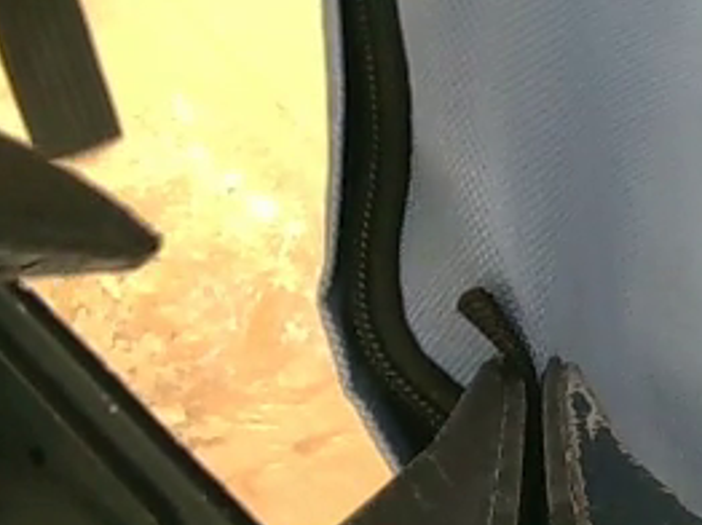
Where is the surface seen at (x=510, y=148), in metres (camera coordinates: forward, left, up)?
(0.156, -0.024, 0.017)

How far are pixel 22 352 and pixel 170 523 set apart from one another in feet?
0.238

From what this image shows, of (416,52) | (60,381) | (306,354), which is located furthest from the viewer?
(60,381)

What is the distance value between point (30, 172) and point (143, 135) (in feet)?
0.606

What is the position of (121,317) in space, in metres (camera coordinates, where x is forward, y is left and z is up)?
(0.339, 0.068, -0.017)

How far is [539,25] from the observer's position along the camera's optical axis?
16.4 centimetres

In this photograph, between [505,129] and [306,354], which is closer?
[505,129]

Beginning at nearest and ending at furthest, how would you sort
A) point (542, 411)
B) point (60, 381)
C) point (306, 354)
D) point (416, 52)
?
point (542, 411) < point (416, 52) < point (306, 354) < point (60, 381)

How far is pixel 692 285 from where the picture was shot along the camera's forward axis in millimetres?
186

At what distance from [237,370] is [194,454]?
0.030 meters

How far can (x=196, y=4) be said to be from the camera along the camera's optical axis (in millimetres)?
321

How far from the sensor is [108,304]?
0.341 m

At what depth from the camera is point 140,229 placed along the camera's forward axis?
0.162 metres

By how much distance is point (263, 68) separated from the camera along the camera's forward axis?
312 millimetres

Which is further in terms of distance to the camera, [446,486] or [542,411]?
[542,411]

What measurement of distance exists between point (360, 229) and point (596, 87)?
0.158ft

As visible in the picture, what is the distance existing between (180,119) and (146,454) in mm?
101

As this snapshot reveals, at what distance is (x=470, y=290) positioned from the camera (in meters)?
0.149

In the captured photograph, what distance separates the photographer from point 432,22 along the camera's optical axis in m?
0.157

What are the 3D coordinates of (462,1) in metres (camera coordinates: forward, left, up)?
(0.158, -0.017, 0.039)

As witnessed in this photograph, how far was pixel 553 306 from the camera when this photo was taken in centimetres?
15.5

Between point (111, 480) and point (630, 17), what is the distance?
224 mm

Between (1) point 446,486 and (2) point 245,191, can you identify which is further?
(2) point 245,191
